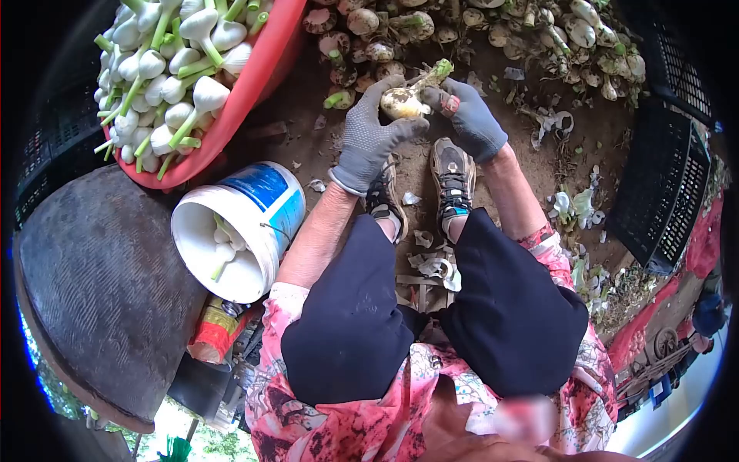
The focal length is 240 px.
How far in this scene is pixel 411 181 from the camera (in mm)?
528

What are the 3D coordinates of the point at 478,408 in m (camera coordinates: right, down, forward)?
(0.079, 0.128, 0.135)

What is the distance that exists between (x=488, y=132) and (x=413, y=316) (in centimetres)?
38.6

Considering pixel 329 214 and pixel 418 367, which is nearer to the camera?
pixel 418 367

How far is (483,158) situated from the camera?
261 mm

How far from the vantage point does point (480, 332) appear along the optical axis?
0.578 feet

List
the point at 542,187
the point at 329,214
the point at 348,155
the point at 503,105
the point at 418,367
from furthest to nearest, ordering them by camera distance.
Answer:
the point at 542,187, the point at 503,105, the point at 329,214, the point at 348,155, the point at 418,367

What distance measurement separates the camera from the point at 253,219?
0.368 meters

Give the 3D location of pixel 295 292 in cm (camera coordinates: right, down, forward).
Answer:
(-11.1, 7.2, 31.5)

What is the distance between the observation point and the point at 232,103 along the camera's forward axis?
0.707 ft

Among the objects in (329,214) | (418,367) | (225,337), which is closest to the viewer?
(418,367)

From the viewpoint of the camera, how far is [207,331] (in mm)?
512

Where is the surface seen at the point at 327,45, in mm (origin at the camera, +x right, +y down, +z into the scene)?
(-79, -328, 291)

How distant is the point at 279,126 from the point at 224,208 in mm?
241

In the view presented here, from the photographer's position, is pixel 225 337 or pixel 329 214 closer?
pixel 329 214

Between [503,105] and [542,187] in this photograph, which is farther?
[542,187]

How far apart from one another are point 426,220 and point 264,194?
0.375m

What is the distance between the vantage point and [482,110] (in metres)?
0.231

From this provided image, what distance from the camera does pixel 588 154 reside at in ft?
1.251

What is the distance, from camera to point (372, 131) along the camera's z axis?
24.5 cm

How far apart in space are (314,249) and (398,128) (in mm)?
188

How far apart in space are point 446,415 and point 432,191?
456mm

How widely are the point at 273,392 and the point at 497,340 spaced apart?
0.663 feet
